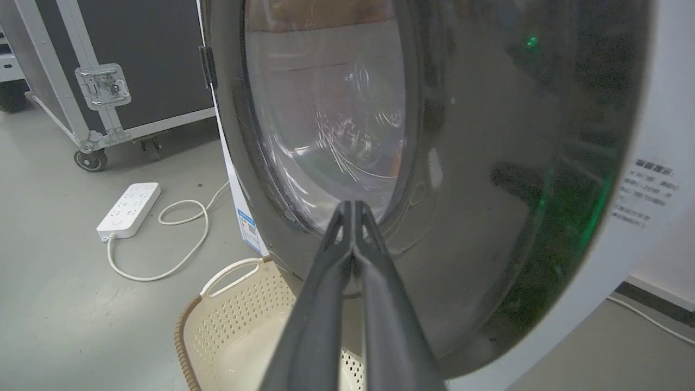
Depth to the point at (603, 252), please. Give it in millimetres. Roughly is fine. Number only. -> 201
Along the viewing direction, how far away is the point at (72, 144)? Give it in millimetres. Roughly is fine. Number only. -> 1138
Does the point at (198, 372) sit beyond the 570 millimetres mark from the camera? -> No
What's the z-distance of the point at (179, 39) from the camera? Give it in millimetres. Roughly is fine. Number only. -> 916
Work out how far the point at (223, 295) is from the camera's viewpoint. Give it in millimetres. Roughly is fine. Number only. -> 464
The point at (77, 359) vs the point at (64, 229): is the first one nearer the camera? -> Yes
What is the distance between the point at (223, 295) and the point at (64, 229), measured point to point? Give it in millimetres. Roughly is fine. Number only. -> 648
